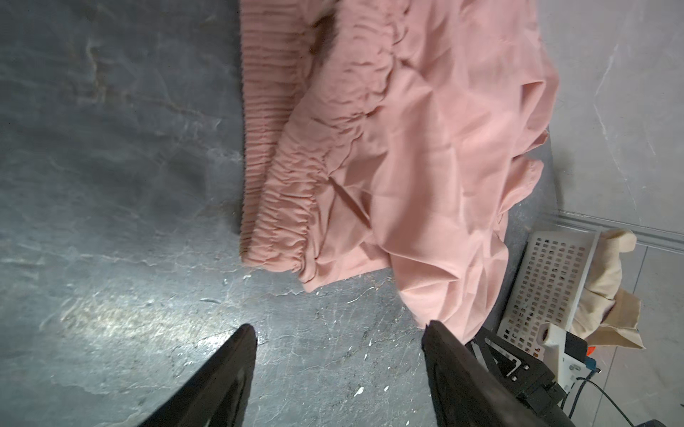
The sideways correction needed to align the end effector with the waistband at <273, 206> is 3.6 cm to the left.
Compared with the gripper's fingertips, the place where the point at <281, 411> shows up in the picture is lower.
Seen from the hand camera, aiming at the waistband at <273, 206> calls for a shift up.
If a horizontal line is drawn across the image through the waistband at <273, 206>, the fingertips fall below it.
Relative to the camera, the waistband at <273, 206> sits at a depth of 13.1 cm.
